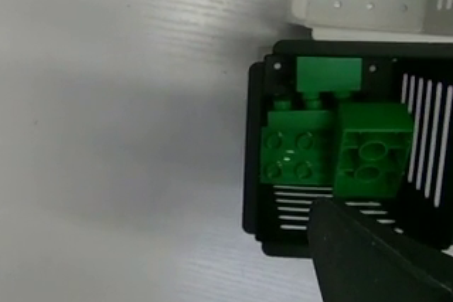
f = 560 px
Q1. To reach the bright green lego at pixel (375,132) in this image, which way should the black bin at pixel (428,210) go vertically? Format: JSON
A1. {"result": "up"}

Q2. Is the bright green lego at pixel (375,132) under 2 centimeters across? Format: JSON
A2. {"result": false}

